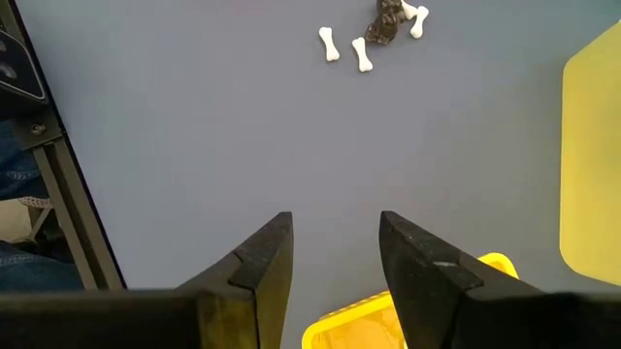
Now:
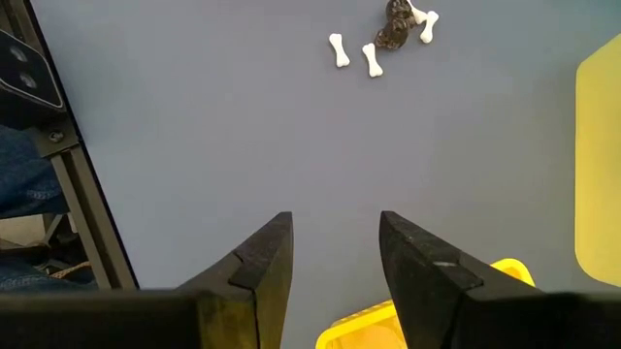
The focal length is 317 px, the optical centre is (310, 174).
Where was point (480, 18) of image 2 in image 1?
[470, 15]
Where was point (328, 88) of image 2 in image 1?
[318, 83]
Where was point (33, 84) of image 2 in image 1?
[13, 75]
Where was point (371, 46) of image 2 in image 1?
[360, 40]
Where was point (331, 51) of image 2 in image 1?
[321, 45]
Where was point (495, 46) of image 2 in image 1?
[484, 42]
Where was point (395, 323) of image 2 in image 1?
[385, 317]
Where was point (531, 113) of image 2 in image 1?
[519, 110]
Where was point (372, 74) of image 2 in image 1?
[362, 68]
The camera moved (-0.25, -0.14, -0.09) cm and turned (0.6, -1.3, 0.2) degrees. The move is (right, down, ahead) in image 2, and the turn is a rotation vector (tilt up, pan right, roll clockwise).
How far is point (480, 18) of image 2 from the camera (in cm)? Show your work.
Match in image 1: (470, 15)
Lens distortion: small
Corrected for the turn = (470, 15) rotated by (-0.6, 1.3, -0.2) degrees = (478, 17)
Parallax in x = 478 − 480 = -2 px, too small to triangulate
Depth by eye ≈ 24.6 cm
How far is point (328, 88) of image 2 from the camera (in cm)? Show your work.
Match in image 1: (318, 83)
Lens distortion: small
Corrected for the turn = (318, 83) rotated by (-0.6, 1.3, -0.2) degrees = (325, 86)
Parallax in x = 325 − 328 = -3 px, too small to triangulate
Depth by eye ≈ 22.7 cm
